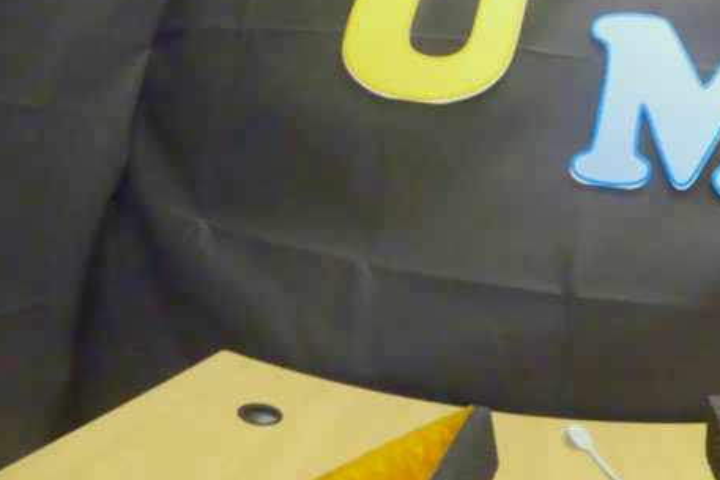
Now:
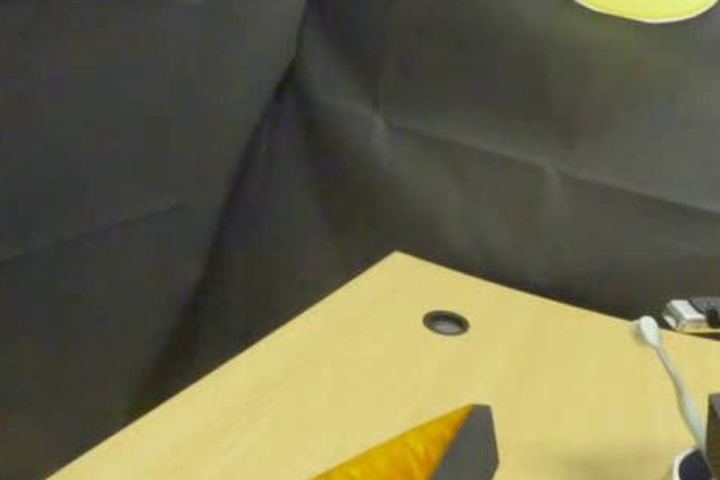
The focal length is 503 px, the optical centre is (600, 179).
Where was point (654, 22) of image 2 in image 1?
[443, 103]
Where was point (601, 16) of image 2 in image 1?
[392, 102]
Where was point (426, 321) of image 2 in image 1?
[241, 413]
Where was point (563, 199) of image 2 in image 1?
[373, 288]
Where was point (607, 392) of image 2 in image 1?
hidden
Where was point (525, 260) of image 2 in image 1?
[349, 353]
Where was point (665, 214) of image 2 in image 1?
[476, 295]
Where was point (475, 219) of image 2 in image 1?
[296, 314]
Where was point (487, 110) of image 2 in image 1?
[293, 205]
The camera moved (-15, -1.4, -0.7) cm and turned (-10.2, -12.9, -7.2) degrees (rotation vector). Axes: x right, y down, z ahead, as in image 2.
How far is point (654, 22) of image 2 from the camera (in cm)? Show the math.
In image 1: (443, 103)
Lens distortion: too large to triangulate
Estimated depth ≈ 83.8 cm
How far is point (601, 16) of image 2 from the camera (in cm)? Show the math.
In image 1: (392, 102)
Lens distortion: too large to triangulate
Estimated depth ≈ 84.2 cm
